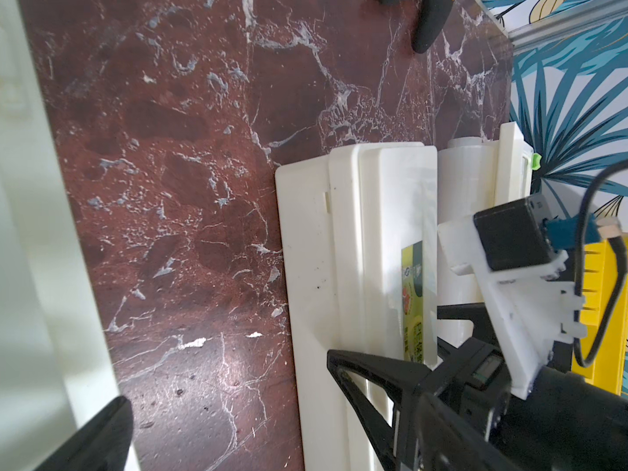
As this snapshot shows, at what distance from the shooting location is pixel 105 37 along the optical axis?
0.154 m

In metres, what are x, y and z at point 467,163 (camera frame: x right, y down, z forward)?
(0.190, -0.084, 0.408)

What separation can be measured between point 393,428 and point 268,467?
0.489 ft

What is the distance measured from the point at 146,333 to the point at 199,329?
0.036m

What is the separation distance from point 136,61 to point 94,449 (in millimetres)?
186

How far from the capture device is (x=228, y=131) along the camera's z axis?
21.3cm

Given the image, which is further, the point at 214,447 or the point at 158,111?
the point at 214,447

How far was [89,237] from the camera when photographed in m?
0.152

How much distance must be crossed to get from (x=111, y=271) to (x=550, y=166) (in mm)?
821

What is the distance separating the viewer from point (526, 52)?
712 millimetres

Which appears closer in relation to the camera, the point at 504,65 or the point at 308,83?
the point at 308,83

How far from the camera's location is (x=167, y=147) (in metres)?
0.182

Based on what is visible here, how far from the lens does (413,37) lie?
391 millimetres

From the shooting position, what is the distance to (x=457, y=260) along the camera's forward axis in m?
0.181

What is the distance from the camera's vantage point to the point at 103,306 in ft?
0.521

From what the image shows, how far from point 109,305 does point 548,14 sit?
869mm

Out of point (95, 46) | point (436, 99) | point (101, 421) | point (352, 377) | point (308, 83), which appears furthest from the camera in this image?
point (436, 99)

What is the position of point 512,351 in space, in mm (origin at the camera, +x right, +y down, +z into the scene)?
(97, 55, 163)

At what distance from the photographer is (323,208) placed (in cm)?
20.9

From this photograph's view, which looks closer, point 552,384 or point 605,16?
point 552,384

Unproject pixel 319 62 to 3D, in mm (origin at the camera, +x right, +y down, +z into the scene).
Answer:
(3, -148, 277)

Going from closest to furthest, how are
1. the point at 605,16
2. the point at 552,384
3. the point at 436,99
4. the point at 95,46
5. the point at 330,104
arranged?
the point at 95,46 < the point at 552,384 < the point at 330,104 < the point at 436,99 < the point at 605,16

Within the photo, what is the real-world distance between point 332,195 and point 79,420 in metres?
0.198
